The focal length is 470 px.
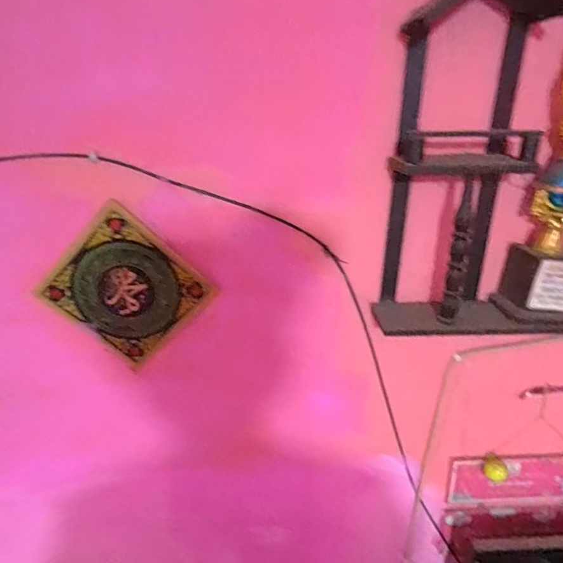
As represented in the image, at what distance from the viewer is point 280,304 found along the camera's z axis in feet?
2.542

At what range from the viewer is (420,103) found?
651 millimetres

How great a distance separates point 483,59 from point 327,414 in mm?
624

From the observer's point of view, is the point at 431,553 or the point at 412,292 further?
the point at 431,553

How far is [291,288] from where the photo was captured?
2.493 feet

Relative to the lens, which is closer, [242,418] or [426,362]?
[426,362]

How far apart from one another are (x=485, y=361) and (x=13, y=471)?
88.1cm

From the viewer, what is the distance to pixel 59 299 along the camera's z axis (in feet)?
2.403

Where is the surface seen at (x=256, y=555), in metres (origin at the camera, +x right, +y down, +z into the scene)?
(-0.056, 0.613, 1.035)

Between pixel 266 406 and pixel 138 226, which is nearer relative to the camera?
pixel 138 226

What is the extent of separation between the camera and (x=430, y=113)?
2.153 ft

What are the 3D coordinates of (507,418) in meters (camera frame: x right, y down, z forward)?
(0.405, 0.247, 0.834)

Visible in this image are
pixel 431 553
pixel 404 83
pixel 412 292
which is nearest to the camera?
pixel 404 83

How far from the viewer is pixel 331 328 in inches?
30.85

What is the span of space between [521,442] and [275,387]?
1.515 feet

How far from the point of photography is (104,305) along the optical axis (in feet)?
2.414

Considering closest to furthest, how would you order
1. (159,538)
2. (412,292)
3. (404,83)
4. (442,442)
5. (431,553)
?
(404,83) < (412,292) < (442,442) < (431,553) < (159,538)

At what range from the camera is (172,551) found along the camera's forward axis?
1.053 metres

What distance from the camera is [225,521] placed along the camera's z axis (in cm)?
102.5

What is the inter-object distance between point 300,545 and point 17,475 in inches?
23.42

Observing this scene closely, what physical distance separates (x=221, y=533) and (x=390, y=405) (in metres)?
0.521

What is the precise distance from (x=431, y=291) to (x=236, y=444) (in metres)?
0.504

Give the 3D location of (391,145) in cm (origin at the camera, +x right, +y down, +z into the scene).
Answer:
(15.5, -19.0, 67.1)
